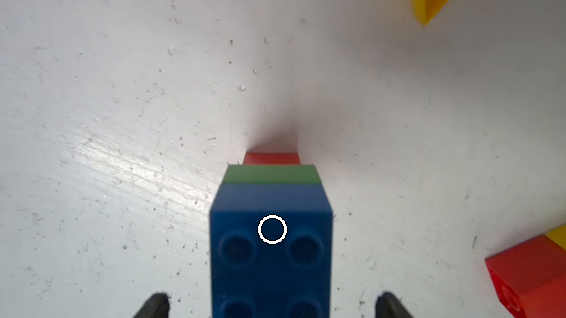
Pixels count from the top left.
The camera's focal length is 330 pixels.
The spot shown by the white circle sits 2.8 cm from the gripper's fingertips.
